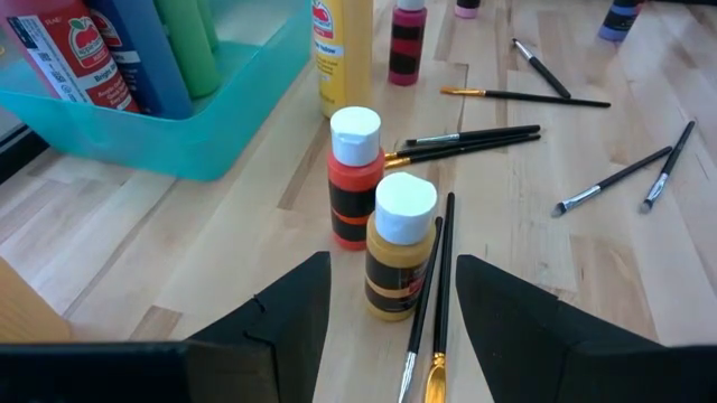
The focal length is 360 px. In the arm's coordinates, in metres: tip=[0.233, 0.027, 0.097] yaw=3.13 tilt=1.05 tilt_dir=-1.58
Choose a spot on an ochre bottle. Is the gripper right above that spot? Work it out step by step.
Ochre bottle: pixel (401, 228)
Spot straight below the gripper: (381, 379)
Gap right in the picture ≈ 0.008 m
Gap up in the picture ≈ 0.040 m
Picture right, in the arm's axes = (cos(yaw), sin(yaw)) = (cos(3.13), sin(3.13)) = (-1.000, 0.012)
Picture up, in the arm's axes = (-sin(yaw), cos(yaw)) = (-0.012, -1.000)
Move = gap right × picture right + gap up × picture up = 0.008 × (-1.000, 0.012) + 0.040 × (-0.012, -1.000) = (-0.008, -0.040) m
New position = tip + move = (0.233, 0.027) + (-0.008, -0.040) = (0.225, -0.013) m
Distance to move = √((-0.008)² + (-0.040)²) = 0.041 m
Lined up (within 0.02 m)? 0.041 ≥ 0.02, so no
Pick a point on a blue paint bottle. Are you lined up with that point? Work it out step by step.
Blue paint bottle: pixel (126, 18)
Spot straight below the gripper: (381, 379)
Gap right in the picture ≈ -0.190 m
Gap up in the picture ≈ 0.229 m
Picture right, in the arm's axes = (cos(yaw), sin(yaw)) = (cos(3.13), sin(3.13)) = (-1.000, 0.012)
Picture up, in the arm's axes = (-sin(yaw), cos(yaw)) = (-0.012, -1.000)
Move = gap right × picture right + gap up × picture up = -0.190 × (-1.000, 0.012) + 0.229 × (-0.012, -1.000) = (0.187, -0.231) m
New position = tip + move = (0.233, 0.027) + (0.187, -0.231) = (0.420, -0.204) m
Distance to move = √(0.187² + (-0.231)²) = 0.297 m
Lined up (within 0.02 m)? 0.297 ≥ 0.02, so no
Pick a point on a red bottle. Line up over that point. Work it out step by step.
Red bottle: pixel (411, 40)
Spot straight below the gripper: (381, 379)
Gap right in the picture ≈ 0.040 m
Gap up in the picture ≈ 0.309 m
Picture right, in the arm's axes = (cos(yaw), sin(yaw)) = (cos(3.13), sin(3.13)) = (-1.000, 0.012)
Picture up, in the arm's axes = (-sin(yaw), cos(yaw)) = (-0.012, -1.000)
Move = gap right × picture right + gap up × picture up = 0.040 × (-1.000, 0.012) + 0.309 × (-0.012, -1.000) = (-0.044, -0.309) m
New position = tip + move = (0.233, 0.027) + (-0.044, -0.309) = (0.189, -0.282) m
Distance to move = √((-0.044)² + (-0.309)²) = 0.312 m
Already lined up (within 0.02 m)? 0.312 ≥ 0.02, so no
